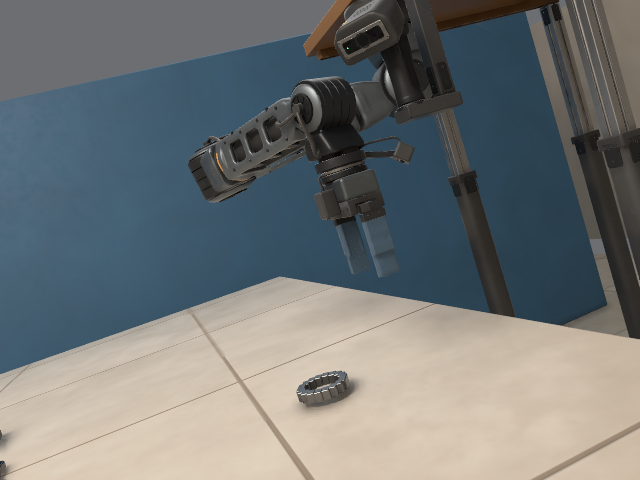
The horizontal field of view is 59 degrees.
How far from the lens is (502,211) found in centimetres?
292.8

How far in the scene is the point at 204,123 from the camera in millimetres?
2492

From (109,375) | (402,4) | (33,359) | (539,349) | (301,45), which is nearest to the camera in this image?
(539,349)

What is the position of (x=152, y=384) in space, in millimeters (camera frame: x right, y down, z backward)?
(-342, 295, -1146)

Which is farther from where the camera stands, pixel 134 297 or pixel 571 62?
pixel 134 297

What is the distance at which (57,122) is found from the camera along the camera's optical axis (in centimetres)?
231.7

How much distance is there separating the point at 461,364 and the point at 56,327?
2.028 metres

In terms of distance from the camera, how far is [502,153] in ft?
9.632

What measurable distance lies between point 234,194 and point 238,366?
328 mm

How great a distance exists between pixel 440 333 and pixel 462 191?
63.3cm

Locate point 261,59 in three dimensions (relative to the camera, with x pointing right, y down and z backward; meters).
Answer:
(-0.268, -0.827, -2.573)

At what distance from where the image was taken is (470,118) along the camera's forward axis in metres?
2.885

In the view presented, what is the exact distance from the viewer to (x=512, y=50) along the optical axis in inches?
116.86

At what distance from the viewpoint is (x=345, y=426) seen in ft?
2.111

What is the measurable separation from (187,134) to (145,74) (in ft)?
1.005

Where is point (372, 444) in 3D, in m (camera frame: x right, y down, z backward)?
(0.054, 0.211, -0.578)

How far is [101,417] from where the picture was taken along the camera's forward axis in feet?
3.332

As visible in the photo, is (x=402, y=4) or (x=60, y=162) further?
(x=60, y=162)

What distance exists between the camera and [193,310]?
2134mm

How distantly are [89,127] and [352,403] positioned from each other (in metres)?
2.045

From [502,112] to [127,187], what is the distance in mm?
1911

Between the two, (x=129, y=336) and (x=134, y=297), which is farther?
(x=134, y=297)

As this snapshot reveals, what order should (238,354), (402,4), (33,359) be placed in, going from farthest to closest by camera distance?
(33,359) → (238,354) → (402,4)
